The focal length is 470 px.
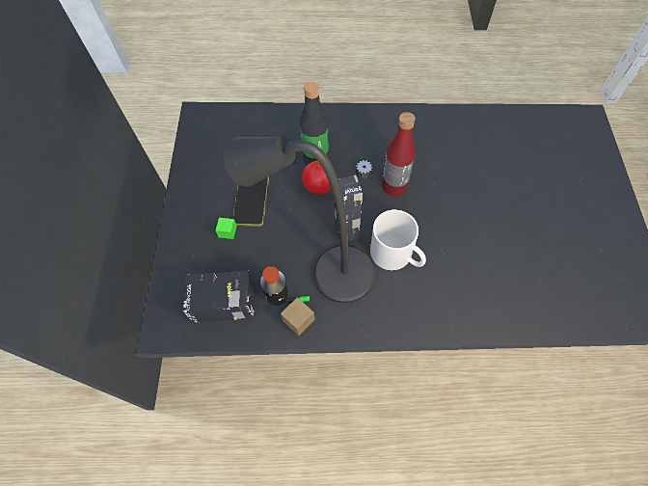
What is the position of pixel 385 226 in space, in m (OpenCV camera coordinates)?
(0.133, -0.036, 1.013)

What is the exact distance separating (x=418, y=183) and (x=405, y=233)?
15.8 cm

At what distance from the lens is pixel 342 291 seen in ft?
3.185

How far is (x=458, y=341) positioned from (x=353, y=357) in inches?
25.88

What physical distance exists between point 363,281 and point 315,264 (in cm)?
10.6

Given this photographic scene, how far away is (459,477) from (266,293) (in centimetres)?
89.7

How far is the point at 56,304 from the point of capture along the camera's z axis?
99.0cm

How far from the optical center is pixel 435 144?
1165 millimetres

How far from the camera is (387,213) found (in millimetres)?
966

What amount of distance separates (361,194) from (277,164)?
249 mm

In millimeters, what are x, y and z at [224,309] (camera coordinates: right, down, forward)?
(-187, 124, 911)

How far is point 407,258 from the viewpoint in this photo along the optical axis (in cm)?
98.3

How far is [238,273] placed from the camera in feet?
3.078

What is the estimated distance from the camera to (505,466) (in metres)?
1.376

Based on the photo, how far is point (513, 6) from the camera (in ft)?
7.673

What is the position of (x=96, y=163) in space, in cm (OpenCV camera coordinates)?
(-52.9, -18.7, 115.8)

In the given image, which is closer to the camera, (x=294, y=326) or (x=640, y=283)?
(x=294, y=326)

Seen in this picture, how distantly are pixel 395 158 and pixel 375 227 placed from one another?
0.489ft

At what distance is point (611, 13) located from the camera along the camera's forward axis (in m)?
2.306
